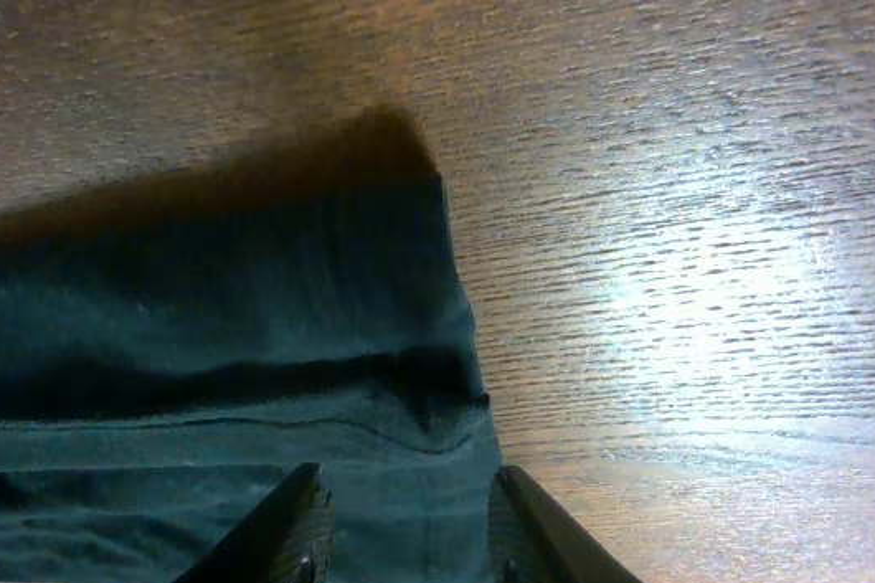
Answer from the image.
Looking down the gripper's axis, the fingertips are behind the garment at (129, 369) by 0.023 m.
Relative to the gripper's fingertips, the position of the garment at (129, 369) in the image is higher.
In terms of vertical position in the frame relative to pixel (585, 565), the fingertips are further up.
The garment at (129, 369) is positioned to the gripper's left.
